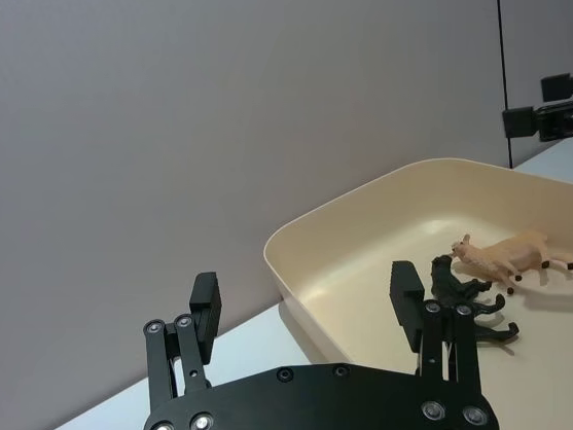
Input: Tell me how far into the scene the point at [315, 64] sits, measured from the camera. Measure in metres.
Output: ~0.375 metres
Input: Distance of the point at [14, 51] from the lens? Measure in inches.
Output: ~10.7 inches
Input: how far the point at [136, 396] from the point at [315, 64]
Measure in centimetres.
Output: ~34.3 centimetres
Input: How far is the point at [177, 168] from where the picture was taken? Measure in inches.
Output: ~13.6 inches
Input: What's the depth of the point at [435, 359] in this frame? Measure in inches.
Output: ~5.5 inches
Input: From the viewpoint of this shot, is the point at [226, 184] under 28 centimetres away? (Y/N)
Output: N
